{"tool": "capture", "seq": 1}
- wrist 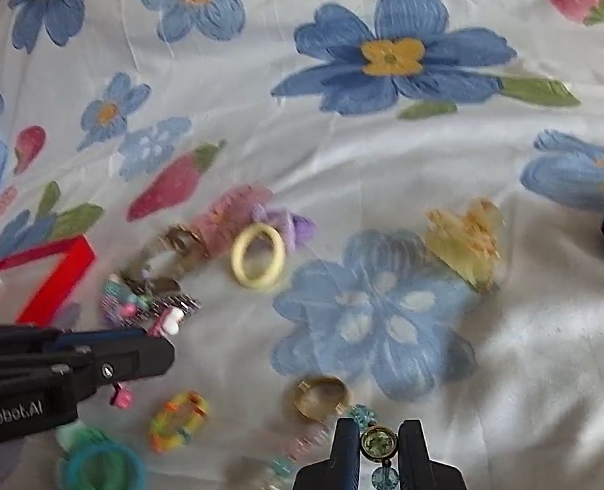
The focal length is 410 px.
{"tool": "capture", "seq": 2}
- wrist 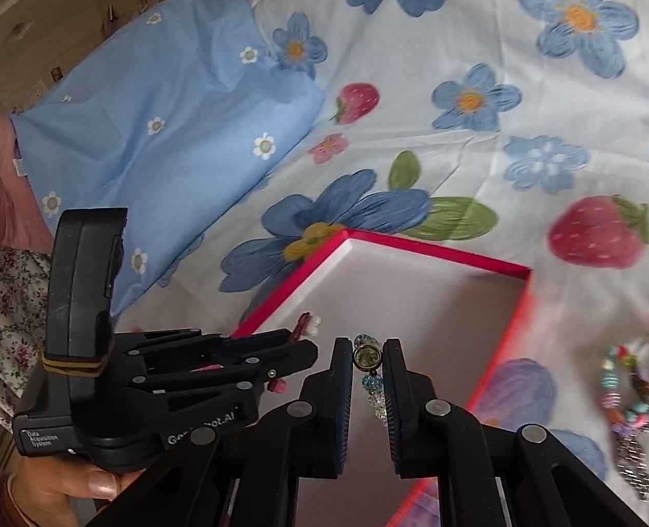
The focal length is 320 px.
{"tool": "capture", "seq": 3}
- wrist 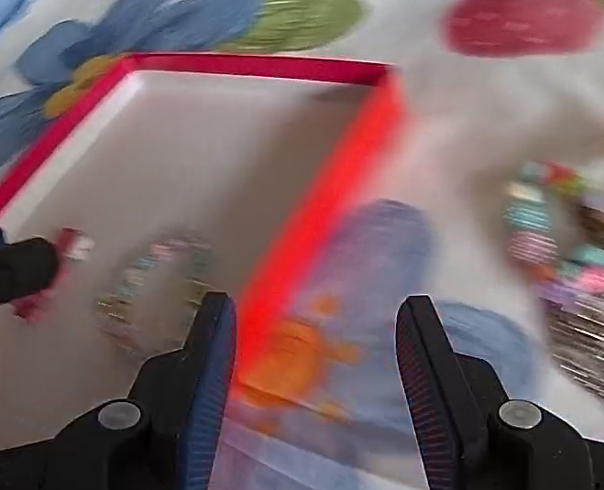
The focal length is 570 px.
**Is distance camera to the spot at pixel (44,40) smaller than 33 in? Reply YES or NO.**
YES

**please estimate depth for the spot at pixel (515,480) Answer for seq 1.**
approximately 4.2 in

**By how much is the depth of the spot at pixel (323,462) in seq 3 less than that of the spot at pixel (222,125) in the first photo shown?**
10.7 in

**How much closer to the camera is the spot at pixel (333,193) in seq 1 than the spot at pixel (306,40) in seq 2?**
11.1 in

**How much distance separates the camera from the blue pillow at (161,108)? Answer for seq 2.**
approximately 24.2 in

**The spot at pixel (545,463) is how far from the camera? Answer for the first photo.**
approximately 4.2 in

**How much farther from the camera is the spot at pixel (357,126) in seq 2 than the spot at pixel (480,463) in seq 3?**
18.3 in

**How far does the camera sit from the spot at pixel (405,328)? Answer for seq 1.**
approximately 7.0 in

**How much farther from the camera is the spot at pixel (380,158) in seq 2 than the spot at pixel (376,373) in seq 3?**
10.2 in

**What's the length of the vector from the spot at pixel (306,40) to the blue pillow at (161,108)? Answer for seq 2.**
approximately 14.4 in

